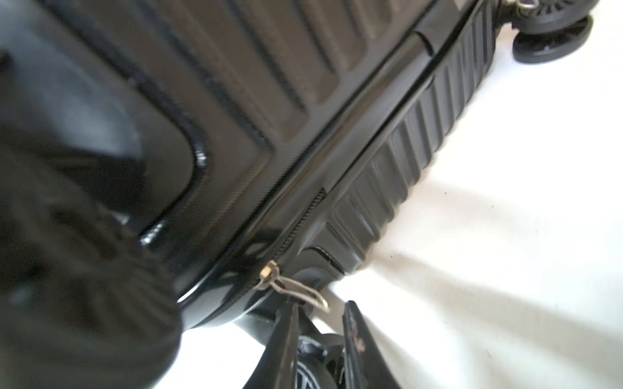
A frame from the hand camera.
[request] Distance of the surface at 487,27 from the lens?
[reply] 16.7 cm
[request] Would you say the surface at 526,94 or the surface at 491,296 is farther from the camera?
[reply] the surface at 526,94
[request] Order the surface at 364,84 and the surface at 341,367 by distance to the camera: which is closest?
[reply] the surface at 341,367
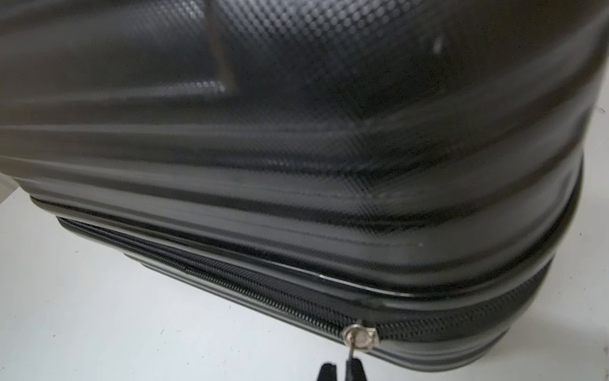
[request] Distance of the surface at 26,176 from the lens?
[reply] 19.5 cm
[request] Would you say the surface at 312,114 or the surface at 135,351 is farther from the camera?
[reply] the surface at 135,351
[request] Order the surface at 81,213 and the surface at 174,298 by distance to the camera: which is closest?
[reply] the surface at 81,213
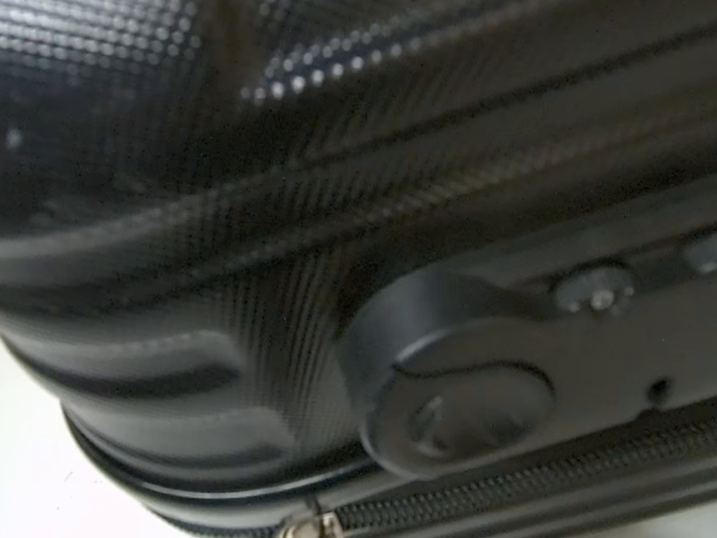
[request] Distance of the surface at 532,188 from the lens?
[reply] 7.1 cm
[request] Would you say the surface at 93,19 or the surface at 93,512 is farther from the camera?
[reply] the surface at 93,512
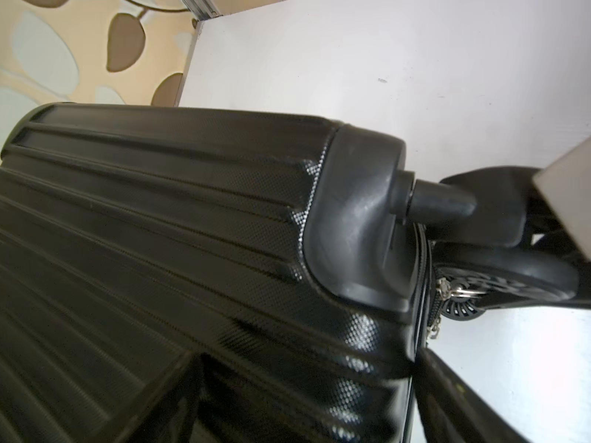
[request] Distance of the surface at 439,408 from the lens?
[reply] 7.4 cm
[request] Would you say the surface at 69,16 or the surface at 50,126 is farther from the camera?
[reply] the surface at 69,16
